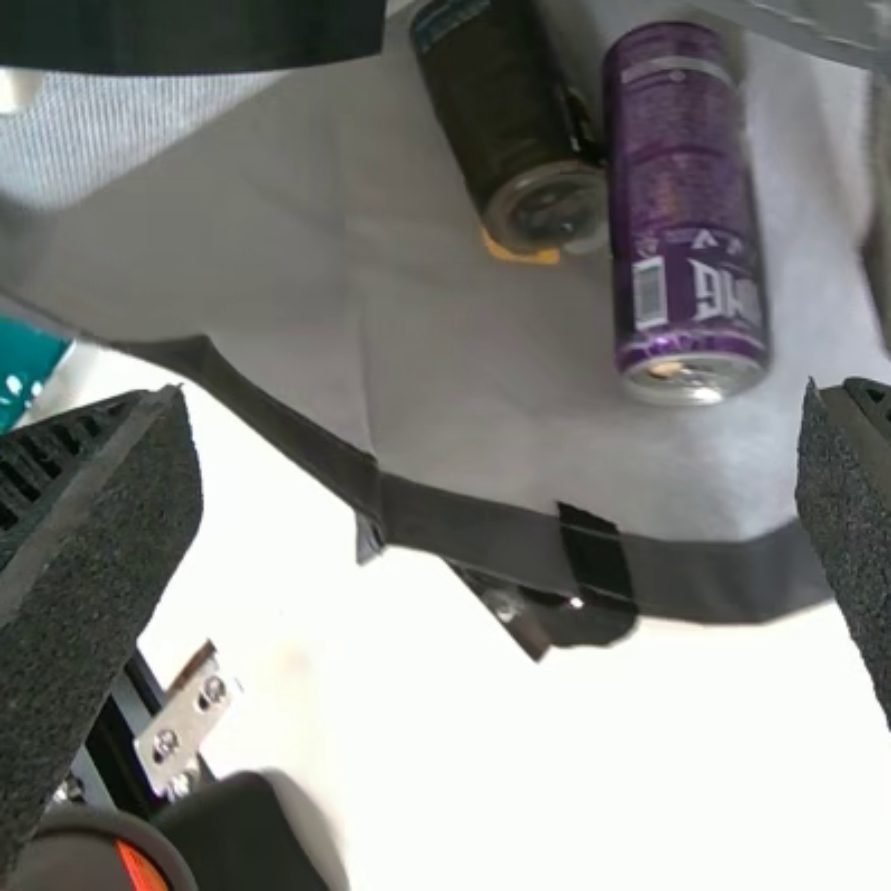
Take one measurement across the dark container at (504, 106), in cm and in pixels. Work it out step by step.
Actual size ≈ 5.8 cm
Opposite edges: (447, 141), (567, 91)
Apparent size = √((567 − 447)² + (141 − 91)²) = 130 px
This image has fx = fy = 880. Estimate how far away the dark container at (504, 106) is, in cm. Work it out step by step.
Distance from the camera = focal length × actual size / apparent size = 880 × 5.8 / 130 = 39.3 cm
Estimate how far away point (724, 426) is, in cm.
35.8
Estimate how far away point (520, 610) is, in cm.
38.4
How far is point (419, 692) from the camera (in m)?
0.395
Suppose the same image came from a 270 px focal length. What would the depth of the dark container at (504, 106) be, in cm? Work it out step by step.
Distance from the camera = focal length × actual size / apparent size = 270 × 5.8 / 130 = 12.0 cm
